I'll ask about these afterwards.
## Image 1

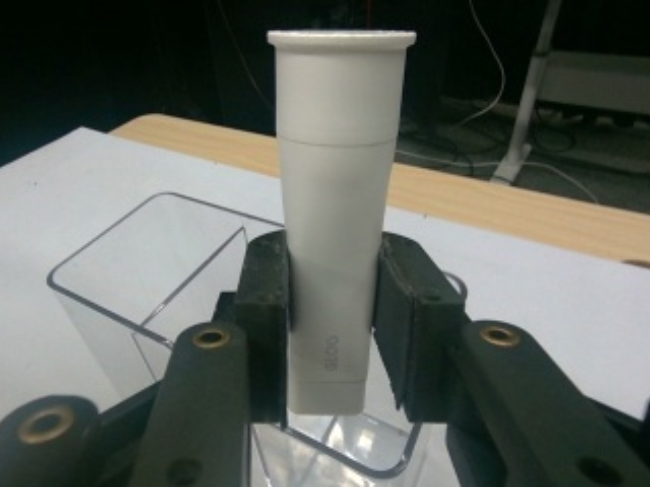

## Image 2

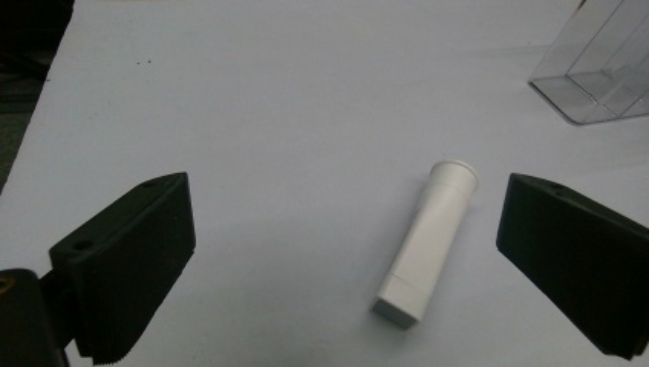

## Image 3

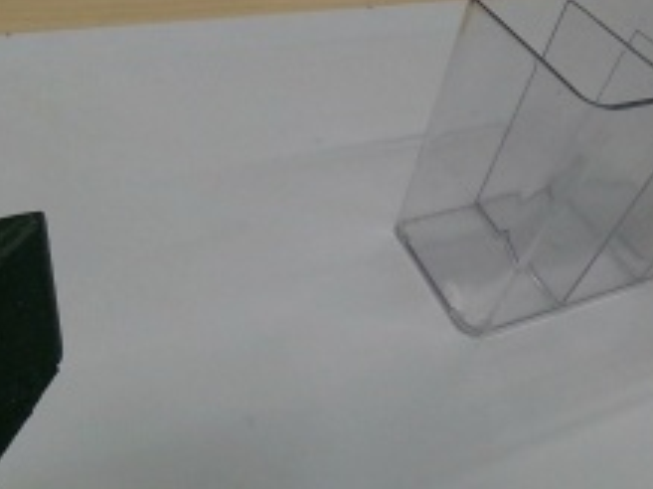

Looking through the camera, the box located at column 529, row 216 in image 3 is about nineteen centimetres away.
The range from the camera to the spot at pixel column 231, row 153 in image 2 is twenty centimetres.
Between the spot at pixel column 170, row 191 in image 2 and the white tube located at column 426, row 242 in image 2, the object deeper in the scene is the white tube located at column 426, row 242 in image 2.
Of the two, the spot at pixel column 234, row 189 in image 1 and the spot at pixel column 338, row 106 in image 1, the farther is the spot at pixel column 234, row 189 in image 1.
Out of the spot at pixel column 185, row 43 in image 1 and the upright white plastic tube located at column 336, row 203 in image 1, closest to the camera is the upright white plastic tube located at column 336, row 203 in image 1.
